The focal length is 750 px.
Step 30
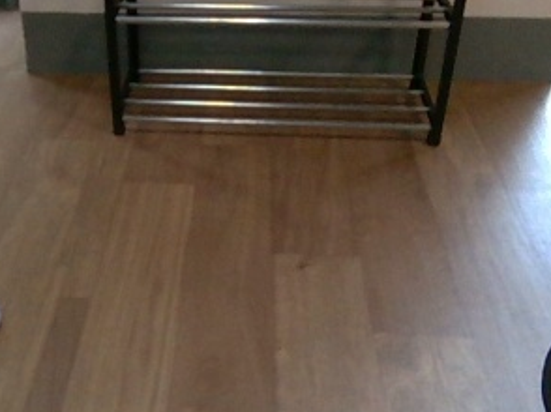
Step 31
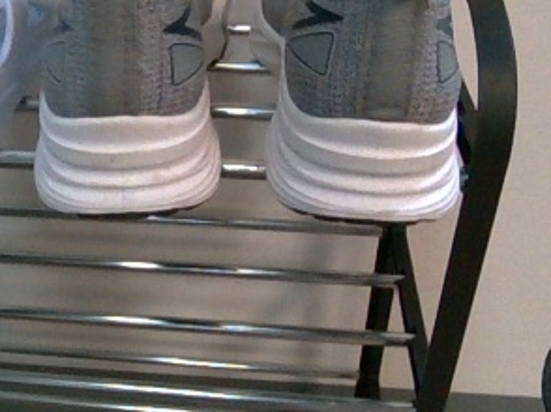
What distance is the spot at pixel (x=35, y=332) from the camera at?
721 millimetres.
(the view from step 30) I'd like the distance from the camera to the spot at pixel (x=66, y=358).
781 millimetres.
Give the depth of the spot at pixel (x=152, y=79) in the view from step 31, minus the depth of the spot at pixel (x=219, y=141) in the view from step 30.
-891 millimetres.
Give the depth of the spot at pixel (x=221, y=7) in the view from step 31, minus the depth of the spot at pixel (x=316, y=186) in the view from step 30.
-588 millimetres.
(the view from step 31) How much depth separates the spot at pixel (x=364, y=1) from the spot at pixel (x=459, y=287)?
64 millimetres.
